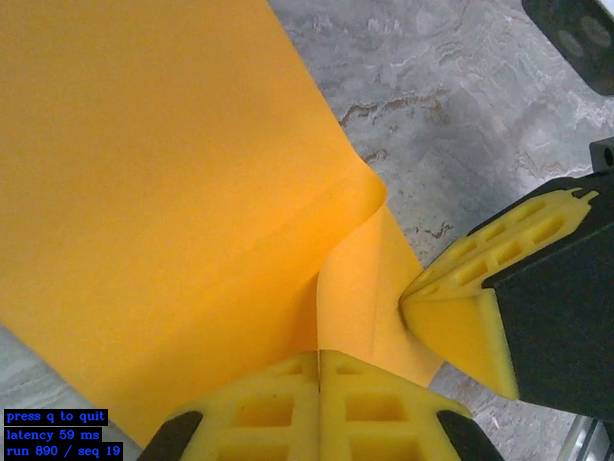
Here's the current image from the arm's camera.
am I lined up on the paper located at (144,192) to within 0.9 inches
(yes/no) No
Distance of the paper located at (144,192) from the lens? It's about 3.5 inches away.
